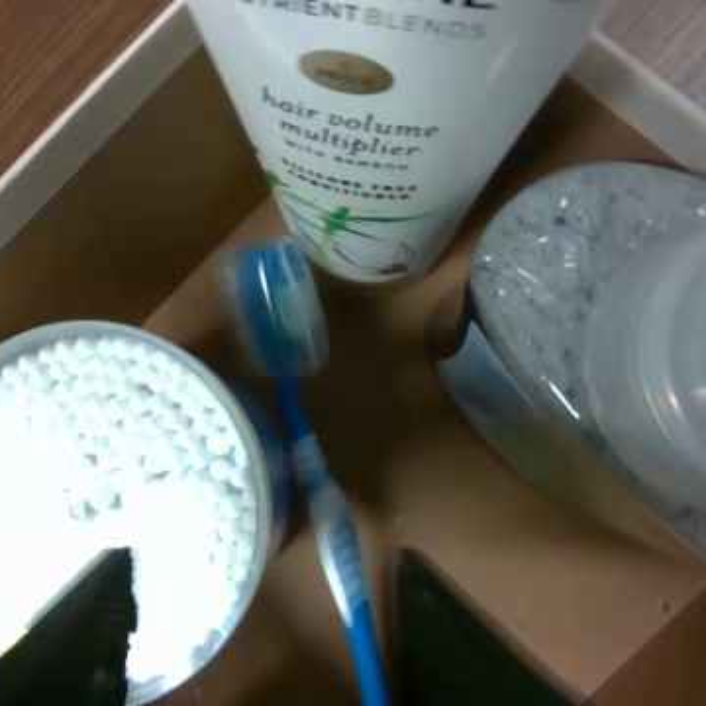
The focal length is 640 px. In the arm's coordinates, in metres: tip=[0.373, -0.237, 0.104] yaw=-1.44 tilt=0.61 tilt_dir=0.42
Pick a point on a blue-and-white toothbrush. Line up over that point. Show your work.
Blue-and-white toothbrush: pixel (273, 293)
Where the gripper would land: (331, 503)
Gap right in the picture ≈ -0.004 m
Gap up in the picture ≈ 0.049 m
Picture right, in the arm's axes = (cos(yaw), sin(yaw)) = (cos(-1.44), sin(-1.44)) = (0.130, -0.991)
Picture up, in the arm's axes = (-sin(yaw), cos(yaw)) = (0.991, 0.130)
Move = gap right × picture right + gap up × picture up = -0.004 × (0.130, -0.991) + 0.049 × (0.991, 0.130) = (0.048, 0.010) m
Target = tip + move = (0.373, -0.237) + (0.048, 0.010) = (0.421, -0.227) m
Distance to move = √(0.048² + 0.010²) = 0.049 m
Lined up before moving (within 0.02 m)? 0.049 ≥ 0.02, so no
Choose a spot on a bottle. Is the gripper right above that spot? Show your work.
Bottle: pixel (387, 89)
Where the gripper would land: (331, 503)
Gap right in the picture ≈ 0.020 m
Gap up in the picture ≈ 0.067 m
Picture right, in the arm's axes = (cos(yaw), sin(yaw)) = (cos(-1.44), sin(-1.44)) = (0.130, -0.991)
Picture up, in the arm's axes = (-sin(yaw), cos(yaw)) = (0.991, 0.130)
Move = gap right × picture right + gap up × picture up = 0.020 × (0.130, -0.991) + 0.067 × (0.991, 0.130) = (0.069, -0.011) m
Target = tip + move = (0.373, -0.237) + (0.069, -0.011) = (0.442, -0.248) m
Distance to move = √(0.069² + (-0.011)²) = 0.070 m
Lined up (within 0.02 m)? 0.070 ≥ 0.02, so no
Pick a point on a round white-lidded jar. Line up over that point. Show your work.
Round white-lidded jar: pixel (95, 448)
Where the gripper would land: (331, 503)
Gap right in the picture ≈ -0.042 m
Gap up in the picture ≈ 0.018 m
Picture right, in the arm's axes = (cos(yaw), sin(yaw)) = (cos(-1.44), sin(-1.44)) = (0.130, -0.991)
Picture up, in the arm's axes = (-sin(yaw), cos(yaw)) = (0.991, 0.130)
Move = gap right × picture right + gap up × picture up = -0.042 × (0.130, -0.991) + 0.018 × (0.991, 0.130) = (0.012, 0.044) m
Target = tip + move = (0.373, -0.237) + (0.012, 0.044) = (0.385, -0.193) m
Distance to move = √(0.012² + 0.044²) = 0.046 m
Lined up before moving (within 0.02 m)? 0.046 ≥ 0.02, so no
